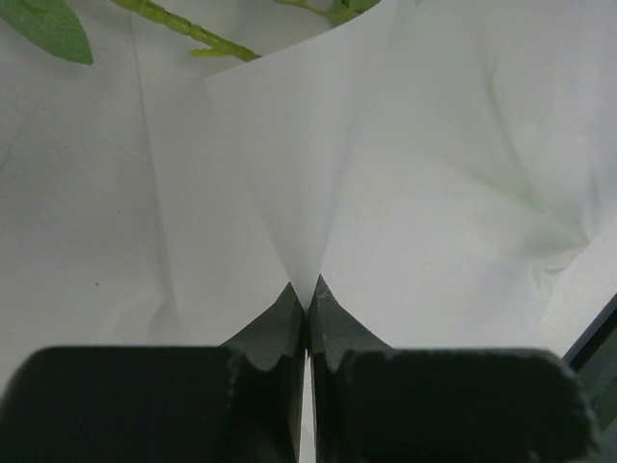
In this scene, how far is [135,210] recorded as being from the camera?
174 millimetres

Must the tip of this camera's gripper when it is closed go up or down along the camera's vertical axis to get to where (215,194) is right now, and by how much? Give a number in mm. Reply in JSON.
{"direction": "up", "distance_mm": 38}

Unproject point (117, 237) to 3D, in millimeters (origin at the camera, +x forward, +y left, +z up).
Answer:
(176, 91, 0)

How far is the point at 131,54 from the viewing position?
0.499 ft

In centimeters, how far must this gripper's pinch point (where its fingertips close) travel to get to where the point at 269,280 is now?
6.6

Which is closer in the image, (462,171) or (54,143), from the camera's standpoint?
(54,143)

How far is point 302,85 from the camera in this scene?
7.00 inches

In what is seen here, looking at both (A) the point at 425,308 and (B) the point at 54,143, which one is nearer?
(B) the point at 54,143

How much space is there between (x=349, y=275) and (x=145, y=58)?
15.2 cm

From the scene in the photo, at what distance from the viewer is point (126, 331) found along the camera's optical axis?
7.63 inches

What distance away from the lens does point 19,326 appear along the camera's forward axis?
0.175 meters

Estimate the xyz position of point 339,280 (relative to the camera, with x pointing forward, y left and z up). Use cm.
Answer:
(22.7, -1.7, -2.6)

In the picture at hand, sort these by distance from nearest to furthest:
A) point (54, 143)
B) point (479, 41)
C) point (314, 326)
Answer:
point (314, 326), point (54, 143), point (479, 41)

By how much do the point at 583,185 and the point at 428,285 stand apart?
5.64 inches

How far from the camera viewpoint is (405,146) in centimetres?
21.0

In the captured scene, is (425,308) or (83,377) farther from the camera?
(425,308)

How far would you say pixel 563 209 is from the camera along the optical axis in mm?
277

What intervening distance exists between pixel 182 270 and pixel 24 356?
85 millimetres

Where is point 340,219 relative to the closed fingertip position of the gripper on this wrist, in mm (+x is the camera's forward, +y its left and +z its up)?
(63, -18, 27)

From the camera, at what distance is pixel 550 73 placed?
0.229 meters

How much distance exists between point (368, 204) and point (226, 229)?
81 mm

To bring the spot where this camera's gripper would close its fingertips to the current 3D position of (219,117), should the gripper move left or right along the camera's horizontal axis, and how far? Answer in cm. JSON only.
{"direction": "left", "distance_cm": 4.0}

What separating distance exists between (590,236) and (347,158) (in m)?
0.236

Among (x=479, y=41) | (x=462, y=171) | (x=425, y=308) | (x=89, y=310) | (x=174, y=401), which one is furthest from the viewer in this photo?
(x=425, y=308)

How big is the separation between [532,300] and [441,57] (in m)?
0.212

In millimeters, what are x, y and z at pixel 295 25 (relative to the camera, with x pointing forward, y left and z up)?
(168, 7, 95)

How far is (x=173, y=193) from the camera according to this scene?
0.582 feet
